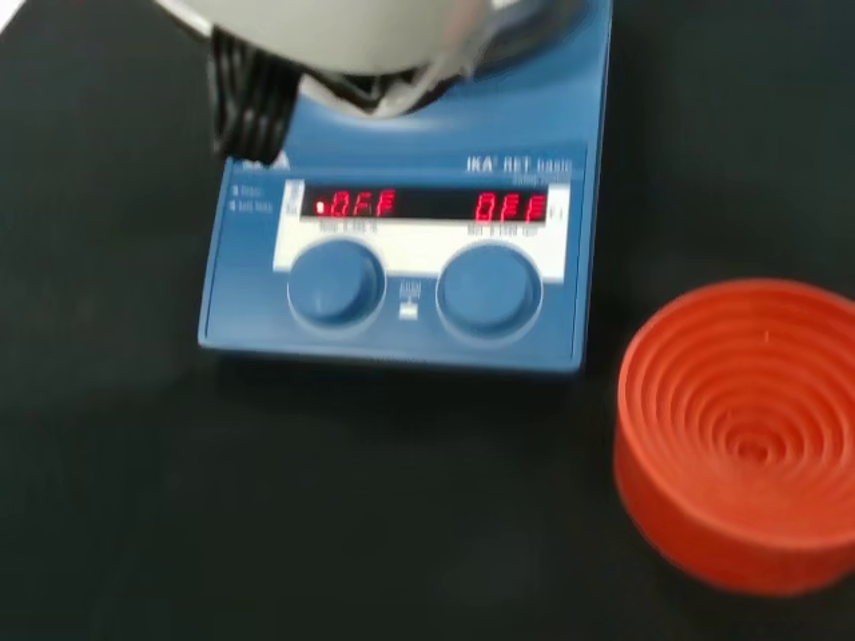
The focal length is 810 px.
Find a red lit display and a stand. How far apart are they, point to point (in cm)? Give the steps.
Red lit display: pixel (425, 203), depth ≈ 33.2 cm
Stand: pixel (742, 448), depth ≈ 28.4 cm
Offset in the image plane ≈ 14.3 cm
Depth offset = 33.2 - 28.4 = 4.8 cm
Total distance = sqrt(offset in the image plane^2 + depth offset^2) = sqrt(14.3^2 + 4.8^2) = 15.1 cm
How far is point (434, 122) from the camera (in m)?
0.34
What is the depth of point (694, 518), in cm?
25.0
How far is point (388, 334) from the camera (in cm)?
32.1
